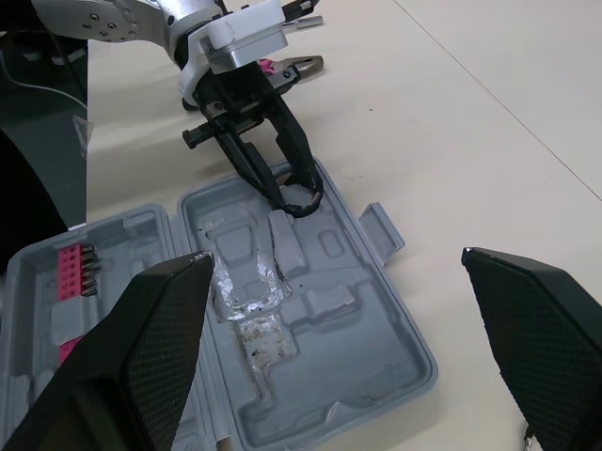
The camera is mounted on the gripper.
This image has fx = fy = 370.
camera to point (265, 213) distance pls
29.2 centimeters
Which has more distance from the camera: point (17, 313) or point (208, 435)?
point (17, 313)
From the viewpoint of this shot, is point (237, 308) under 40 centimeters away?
yes
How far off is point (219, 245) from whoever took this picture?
27.7 centimeters
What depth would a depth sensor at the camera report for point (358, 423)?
19.9 centimeters
